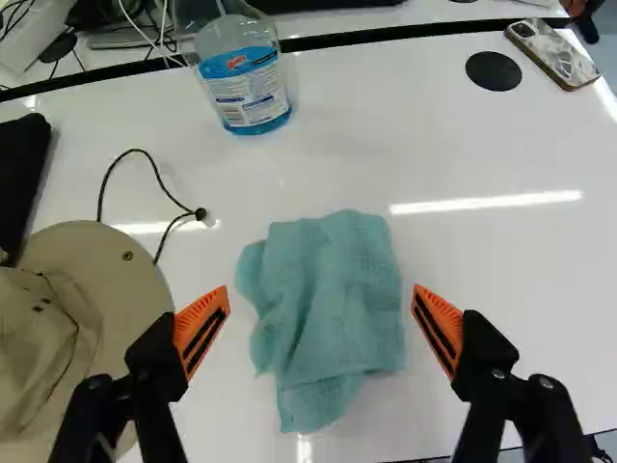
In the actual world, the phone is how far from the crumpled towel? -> 55.9 cm
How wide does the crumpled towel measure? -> 16.9 cm
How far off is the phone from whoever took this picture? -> 36.6 cm
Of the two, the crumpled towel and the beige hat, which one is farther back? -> the beige hat
